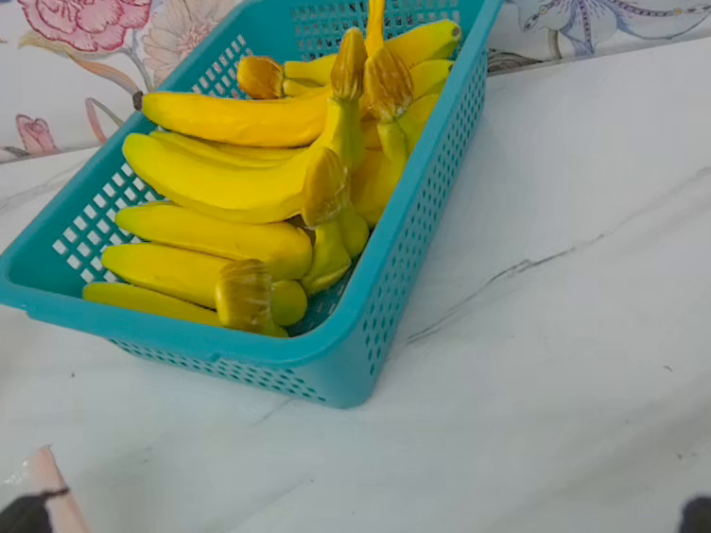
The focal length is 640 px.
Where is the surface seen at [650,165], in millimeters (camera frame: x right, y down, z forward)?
(205, -67, 433)

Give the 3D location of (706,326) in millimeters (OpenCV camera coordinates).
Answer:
(191, 28, 348)

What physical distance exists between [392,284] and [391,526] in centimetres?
11.7

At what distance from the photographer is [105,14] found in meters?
0.618

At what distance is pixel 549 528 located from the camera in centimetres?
31.2

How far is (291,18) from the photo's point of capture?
55.8 cm

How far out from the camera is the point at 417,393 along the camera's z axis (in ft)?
1.242

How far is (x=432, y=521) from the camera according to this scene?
33.1 cm

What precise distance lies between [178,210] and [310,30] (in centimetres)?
22.2

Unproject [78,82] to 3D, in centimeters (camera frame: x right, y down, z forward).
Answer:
(-30.4, -19.2, 68.4)

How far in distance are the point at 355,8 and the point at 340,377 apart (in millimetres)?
325

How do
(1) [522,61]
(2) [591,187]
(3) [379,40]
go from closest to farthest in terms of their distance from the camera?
(3) [379,40] < (2) [591,187] < (1) [522,61]

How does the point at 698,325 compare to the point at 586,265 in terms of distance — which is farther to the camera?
the point at 586,265

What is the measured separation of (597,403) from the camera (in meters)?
0.341

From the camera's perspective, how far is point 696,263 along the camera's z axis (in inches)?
14.72

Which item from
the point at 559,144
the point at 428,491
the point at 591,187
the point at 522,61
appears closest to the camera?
the point at 428,491

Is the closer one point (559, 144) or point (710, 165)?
point (710, 165)

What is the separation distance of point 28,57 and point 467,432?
59.8cm

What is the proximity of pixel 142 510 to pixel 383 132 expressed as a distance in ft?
0.829

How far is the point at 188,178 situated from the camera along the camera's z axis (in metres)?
0.411

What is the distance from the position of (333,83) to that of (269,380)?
170mm

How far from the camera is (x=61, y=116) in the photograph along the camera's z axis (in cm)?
72.3

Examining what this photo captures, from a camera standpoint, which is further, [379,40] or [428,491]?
[379,40]
